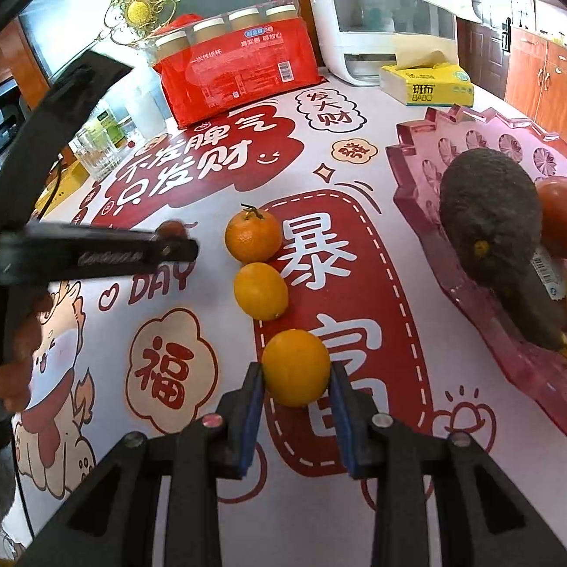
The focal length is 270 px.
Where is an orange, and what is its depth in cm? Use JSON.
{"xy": [254, 233], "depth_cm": 16.7}
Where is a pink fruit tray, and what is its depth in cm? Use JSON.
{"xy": [431, 140], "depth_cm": 14.5}
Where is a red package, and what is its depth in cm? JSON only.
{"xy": [218, 87], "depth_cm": 33.7}
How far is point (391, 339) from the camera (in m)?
0.15
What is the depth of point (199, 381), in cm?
15.5
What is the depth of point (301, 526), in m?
0.10
